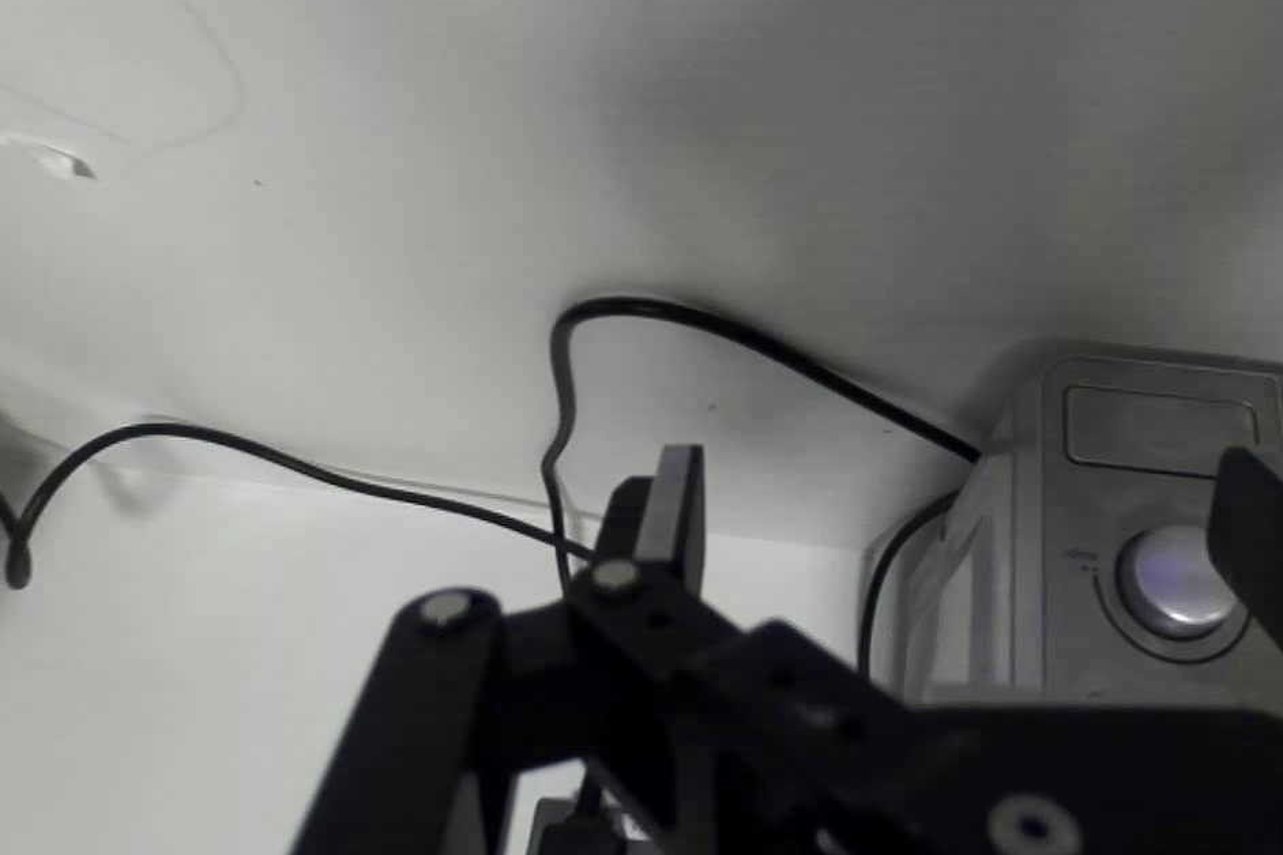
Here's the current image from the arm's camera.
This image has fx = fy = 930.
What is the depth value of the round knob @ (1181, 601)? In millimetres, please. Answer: It's about 258 millimetres away.
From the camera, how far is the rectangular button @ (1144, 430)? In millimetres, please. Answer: The depth is 292 millimetres.
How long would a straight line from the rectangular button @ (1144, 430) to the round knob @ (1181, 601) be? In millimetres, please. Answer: I get 56 millimetres.
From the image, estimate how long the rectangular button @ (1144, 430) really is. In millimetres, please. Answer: 59 millimetres.
